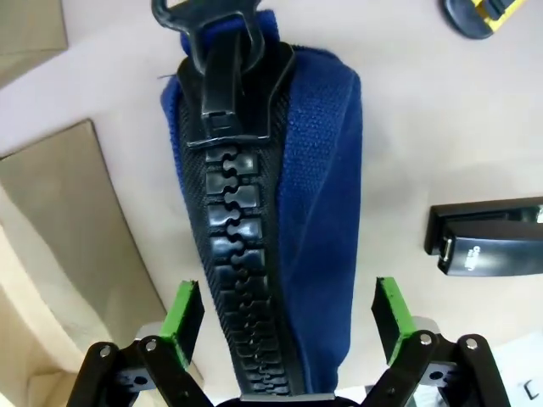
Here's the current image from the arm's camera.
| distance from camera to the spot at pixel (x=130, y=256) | 17 centimeters |
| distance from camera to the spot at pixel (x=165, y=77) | 14 centimeters |
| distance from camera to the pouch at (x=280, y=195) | 8 centimeters |
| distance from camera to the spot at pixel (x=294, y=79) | 8 centimeters |
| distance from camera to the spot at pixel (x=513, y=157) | 15 centimeters |
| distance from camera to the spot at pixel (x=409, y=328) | 10 centimeters |
